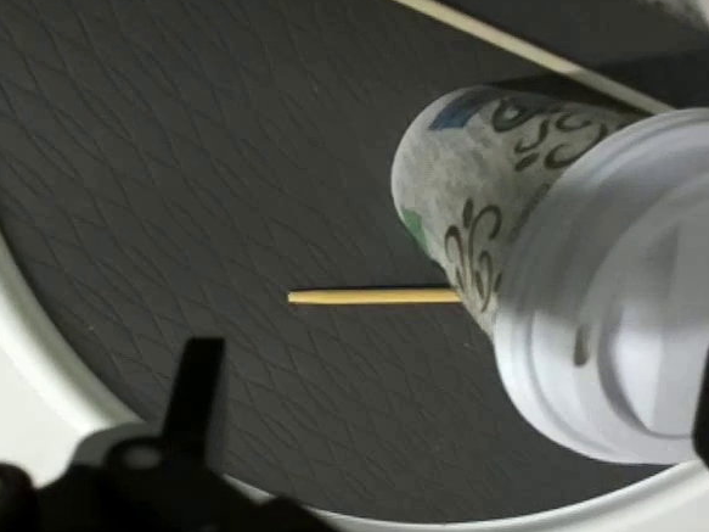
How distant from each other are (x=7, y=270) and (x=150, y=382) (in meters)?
0.066

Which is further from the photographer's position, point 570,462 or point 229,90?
point 570,462

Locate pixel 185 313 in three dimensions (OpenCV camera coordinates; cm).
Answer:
(-6.0, 1.7, 31.0)

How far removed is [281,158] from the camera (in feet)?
0.978

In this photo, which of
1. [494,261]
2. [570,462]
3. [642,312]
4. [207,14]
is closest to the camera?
[642,312]

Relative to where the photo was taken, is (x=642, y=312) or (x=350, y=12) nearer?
(x=642, y=312)

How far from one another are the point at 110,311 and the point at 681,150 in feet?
0.619

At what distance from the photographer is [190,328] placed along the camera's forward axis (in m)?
0.313

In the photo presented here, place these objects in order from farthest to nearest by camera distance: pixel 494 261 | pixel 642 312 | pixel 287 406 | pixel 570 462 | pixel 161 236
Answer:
pixel 570 462, pixel 287 406, pixel 161 236, pixel 494 261, pixel 642 312

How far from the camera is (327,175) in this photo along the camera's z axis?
306 millimetres

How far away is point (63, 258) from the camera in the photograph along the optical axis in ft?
0.944

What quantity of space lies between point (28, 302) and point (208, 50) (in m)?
0.101

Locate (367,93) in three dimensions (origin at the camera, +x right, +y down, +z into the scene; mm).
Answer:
(4, -57, 298)

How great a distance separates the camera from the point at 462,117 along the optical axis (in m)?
0.279

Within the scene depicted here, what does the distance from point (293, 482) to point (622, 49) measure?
0.667ft

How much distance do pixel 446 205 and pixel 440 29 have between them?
0.232 feet

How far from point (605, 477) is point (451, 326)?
0.378ft

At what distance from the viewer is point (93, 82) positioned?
10.58 inches

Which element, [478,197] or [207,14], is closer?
[478,197]

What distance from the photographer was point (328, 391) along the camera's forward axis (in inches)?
13.45

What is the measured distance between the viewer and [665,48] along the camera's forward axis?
1.069ft

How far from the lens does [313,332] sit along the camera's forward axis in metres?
0.329

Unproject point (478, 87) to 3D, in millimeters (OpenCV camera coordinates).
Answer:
(41, -60, 304)
